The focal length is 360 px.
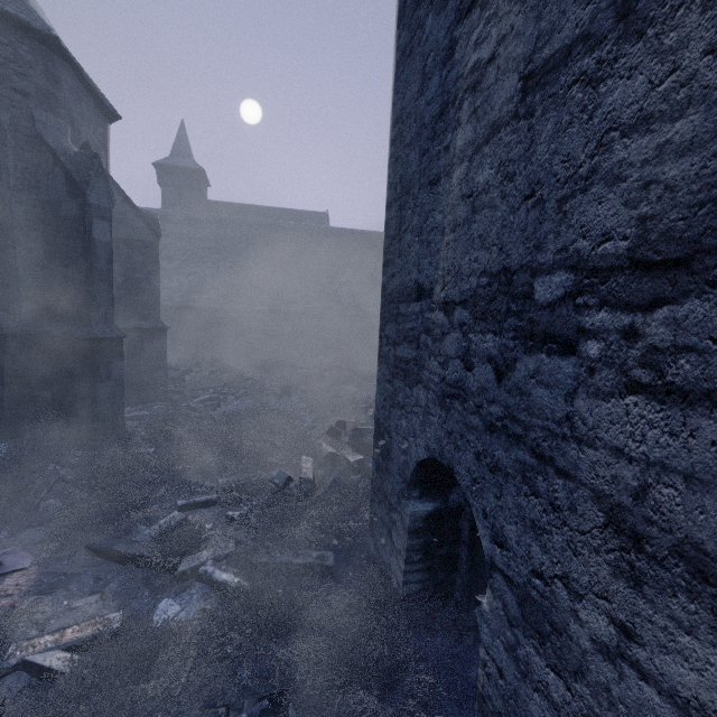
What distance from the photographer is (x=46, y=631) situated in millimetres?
3207

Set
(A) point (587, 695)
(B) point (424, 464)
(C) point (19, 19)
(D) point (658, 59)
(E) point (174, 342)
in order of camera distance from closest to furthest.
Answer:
(D) point (658, 59) < (A) point (587, 695) < (B) point (424, 464) < (C) point (19, 19) < (E) point (174, 342)

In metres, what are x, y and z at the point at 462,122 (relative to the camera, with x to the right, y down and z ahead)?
(0.68, -1.54, 2.35)

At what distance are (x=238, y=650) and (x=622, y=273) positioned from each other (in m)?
3.52

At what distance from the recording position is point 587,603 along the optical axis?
1383mm

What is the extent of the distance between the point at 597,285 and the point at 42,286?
8625mm

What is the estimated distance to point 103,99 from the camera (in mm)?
8227

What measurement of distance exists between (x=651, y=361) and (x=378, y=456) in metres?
3.11

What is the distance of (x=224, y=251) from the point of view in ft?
72.9

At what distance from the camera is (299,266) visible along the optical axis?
74.5 feet

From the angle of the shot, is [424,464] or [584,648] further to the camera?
[424,464]

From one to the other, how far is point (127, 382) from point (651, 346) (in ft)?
36.8

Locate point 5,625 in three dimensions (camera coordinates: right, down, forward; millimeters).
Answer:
(-2917, 2205, 2959)

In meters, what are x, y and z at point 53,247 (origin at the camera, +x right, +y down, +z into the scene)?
(-5.56, -2.03, 6.53)

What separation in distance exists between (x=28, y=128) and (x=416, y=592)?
9264 mm

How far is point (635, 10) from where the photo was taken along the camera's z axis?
1234mm

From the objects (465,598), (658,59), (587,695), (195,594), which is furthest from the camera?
(195,594)

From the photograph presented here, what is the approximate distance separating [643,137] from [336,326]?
1991 centimetres

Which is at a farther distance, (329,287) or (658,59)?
(329,287)

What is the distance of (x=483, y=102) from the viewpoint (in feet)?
6.93

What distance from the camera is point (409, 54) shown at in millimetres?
3262

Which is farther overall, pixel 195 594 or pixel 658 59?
pixel 195 594

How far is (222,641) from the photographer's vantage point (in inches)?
123
